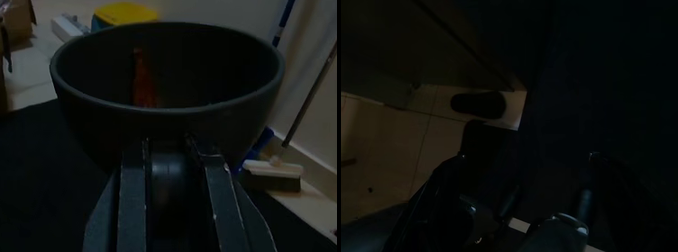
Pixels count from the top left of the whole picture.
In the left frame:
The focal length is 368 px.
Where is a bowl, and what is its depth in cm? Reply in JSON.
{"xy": [167, 85], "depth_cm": 19.5}
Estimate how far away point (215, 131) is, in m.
0.114
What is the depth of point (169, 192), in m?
0.094
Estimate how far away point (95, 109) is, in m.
0.121
